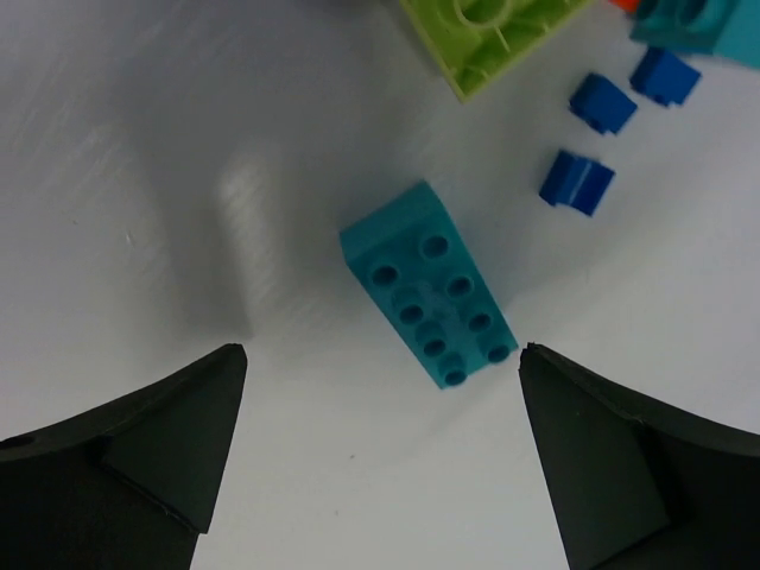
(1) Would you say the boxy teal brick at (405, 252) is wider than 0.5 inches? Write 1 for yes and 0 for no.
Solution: 1
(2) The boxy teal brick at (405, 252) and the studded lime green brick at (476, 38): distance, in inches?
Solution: Roughly 2.1 inches.
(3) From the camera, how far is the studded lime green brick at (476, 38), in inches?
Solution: Roughly 4.1 inches.
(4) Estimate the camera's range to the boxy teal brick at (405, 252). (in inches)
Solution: Roughly 5.1 inches.
